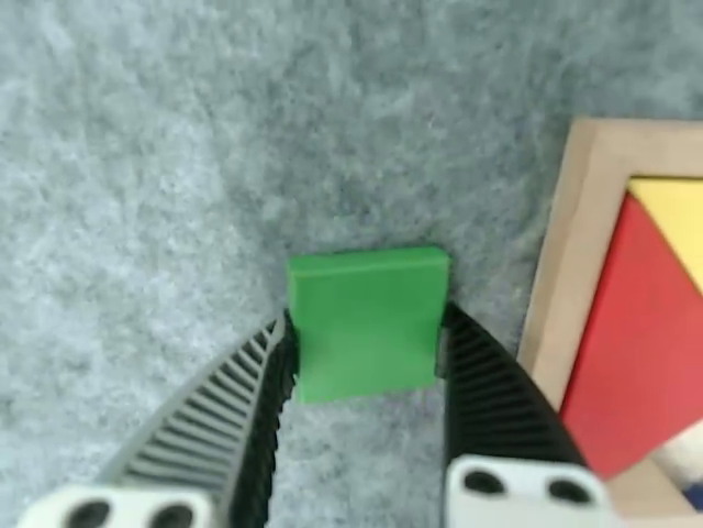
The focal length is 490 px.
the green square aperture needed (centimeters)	3.4
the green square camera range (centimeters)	11.2
